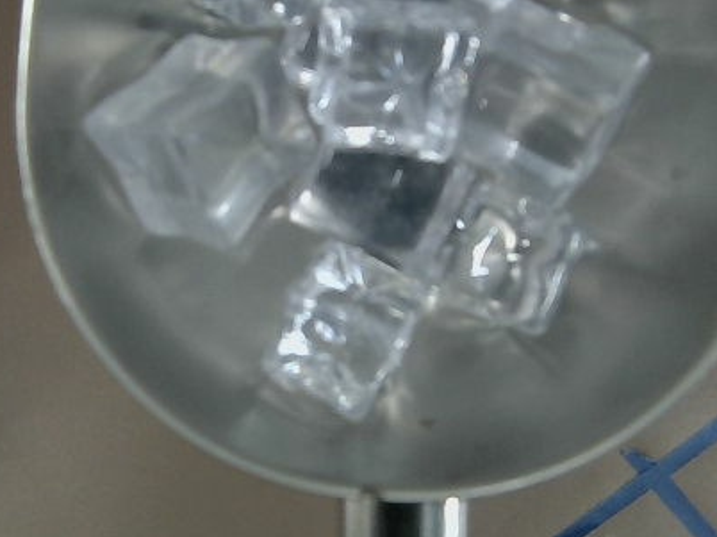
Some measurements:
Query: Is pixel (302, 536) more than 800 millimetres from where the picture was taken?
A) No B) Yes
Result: A)
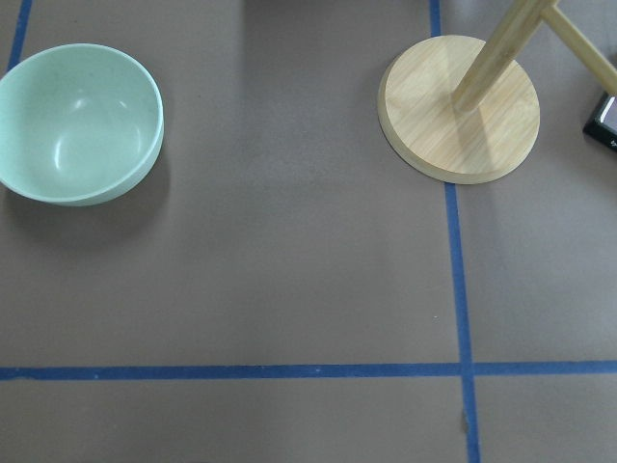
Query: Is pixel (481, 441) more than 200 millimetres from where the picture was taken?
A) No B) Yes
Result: B)
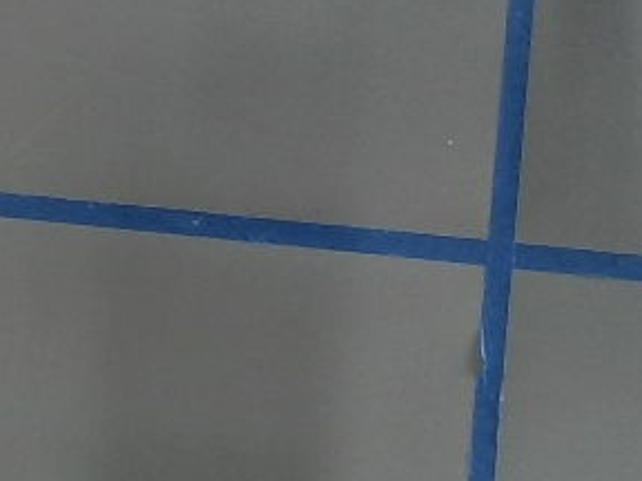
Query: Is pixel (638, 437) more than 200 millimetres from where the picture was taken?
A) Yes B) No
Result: A)
